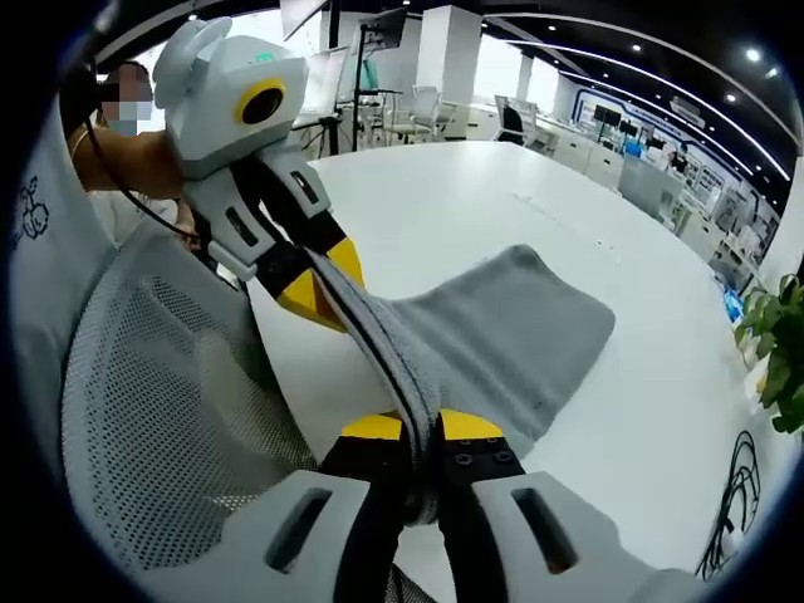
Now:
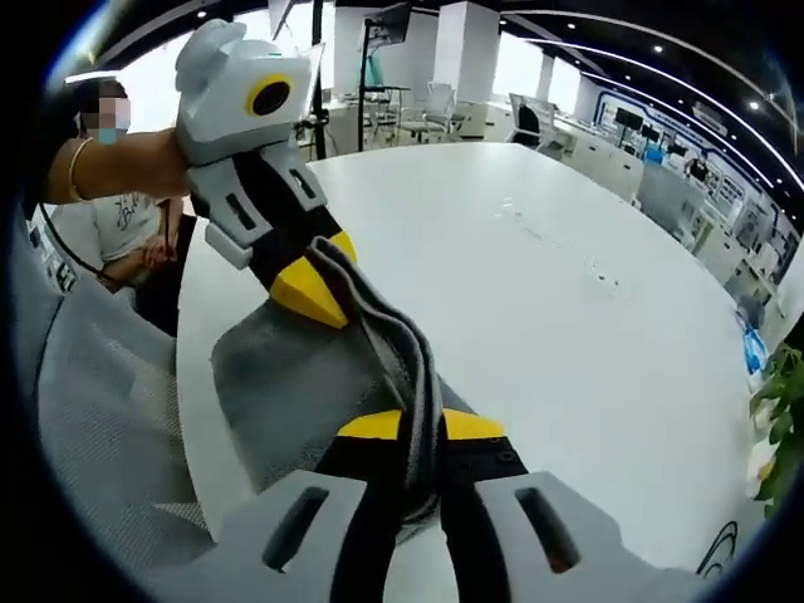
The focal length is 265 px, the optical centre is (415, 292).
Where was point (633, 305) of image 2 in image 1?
[626, 263]
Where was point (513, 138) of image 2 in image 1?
[499, 138]
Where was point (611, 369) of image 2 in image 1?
[619, 301]
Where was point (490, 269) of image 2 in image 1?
[520, 235]
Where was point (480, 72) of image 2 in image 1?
[462, 74]
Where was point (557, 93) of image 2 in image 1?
[535, 92]
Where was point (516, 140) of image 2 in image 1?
[503, 139]
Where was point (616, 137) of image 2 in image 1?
[594, 134]
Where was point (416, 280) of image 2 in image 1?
[471, 241]
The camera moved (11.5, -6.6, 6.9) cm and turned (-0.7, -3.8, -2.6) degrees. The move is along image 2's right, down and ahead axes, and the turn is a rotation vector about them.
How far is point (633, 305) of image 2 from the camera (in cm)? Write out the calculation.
In image 1: (626, 263)
Lens distortion: too large to triangulate
Depth ≈ 31.5 cm
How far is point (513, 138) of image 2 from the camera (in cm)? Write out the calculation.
In image 1: (499, 138)
Lens distortion: too large to triangulate
Depth ≈ 195.8 cm
